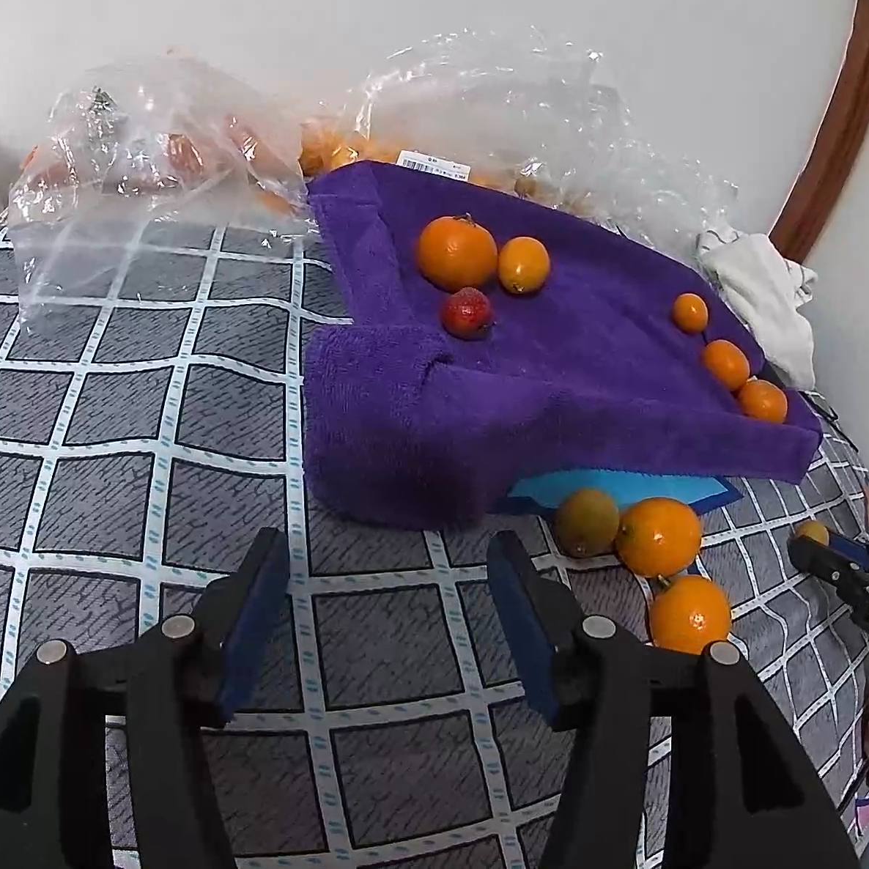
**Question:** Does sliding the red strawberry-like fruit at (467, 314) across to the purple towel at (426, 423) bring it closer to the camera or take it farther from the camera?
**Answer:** closer

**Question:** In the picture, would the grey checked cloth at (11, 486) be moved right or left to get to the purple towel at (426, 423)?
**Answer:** right

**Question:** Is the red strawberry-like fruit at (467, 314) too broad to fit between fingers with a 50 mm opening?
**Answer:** no

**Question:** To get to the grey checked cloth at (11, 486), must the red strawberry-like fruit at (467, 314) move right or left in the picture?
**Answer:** left

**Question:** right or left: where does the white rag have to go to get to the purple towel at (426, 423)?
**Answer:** left

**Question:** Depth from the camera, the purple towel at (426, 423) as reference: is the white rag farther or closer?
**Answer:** farther

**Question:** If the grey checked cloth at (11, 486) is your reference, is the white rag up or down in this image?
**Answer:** up

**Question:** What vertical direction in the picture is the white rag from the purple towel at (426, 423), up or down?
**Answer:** up

